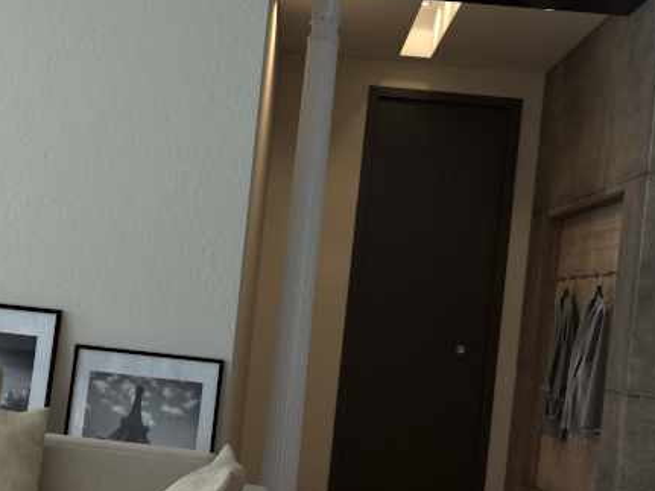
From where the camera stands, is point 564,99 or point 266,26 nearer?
point 266,26

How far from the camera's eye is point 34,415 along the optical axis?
4.61m

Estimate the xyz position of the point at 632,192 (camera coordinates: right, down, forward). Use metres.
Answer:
(1.42, -0.25, 6.55)

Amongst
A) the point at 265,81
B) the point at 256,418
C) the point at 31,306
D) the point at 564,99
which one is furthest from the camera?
the point at 256,418

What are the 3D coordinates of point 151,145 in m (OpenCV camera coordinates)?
(-0.82, -0.47, 6.26)

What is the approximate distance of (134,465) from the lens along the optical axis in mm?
4635

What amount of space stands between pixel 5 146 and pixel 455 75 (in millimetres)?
3902

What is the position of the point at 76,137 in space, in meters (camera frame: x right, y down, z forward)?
(-1.18, -0.51, 6.26)

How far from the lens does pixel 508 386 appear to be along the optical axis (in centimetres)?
919

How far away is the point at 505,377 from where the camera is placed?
9188 mm

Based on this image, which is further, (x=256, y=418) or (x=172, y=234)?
(x=256, y=418)

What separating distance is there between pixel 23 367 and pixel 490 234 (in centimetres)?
409

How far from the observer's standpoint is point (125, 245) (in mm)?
6241

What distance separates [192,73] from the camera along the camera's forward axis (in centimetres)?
628

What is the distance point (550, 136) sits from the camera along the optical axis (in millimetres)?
8854

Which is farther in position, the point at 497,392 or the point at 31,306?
the point at 497,392

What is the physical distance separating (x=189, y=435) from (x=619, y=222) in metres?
2.59

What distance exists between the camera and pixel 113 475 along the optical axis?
4.60m

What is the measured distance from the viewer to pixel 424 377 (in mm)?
9262

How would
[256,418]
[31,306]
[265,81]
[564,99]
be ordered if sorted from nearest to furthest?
[31,306] < [265,81] < [564,99] < [256,418]

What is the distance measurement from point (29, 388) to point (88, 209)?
2.89 feet

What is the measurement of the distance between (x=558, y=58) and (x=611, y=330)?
2639 millimetres

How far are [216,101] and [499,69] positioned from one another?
11.4 feet
